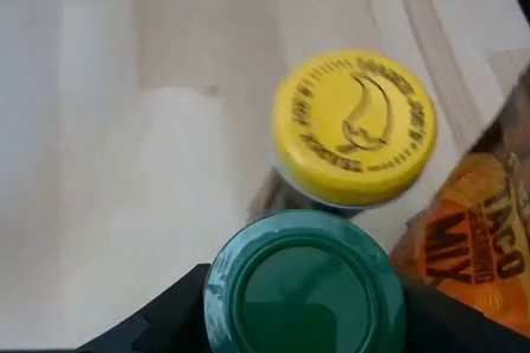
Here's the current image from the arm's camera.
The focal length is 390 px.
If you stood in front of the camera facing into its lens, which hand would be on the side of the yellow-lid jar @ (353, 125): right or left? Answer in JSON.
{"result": "left"}

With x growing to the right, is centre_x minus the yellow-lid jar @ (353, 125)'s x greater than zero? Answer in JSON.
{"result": "no"}

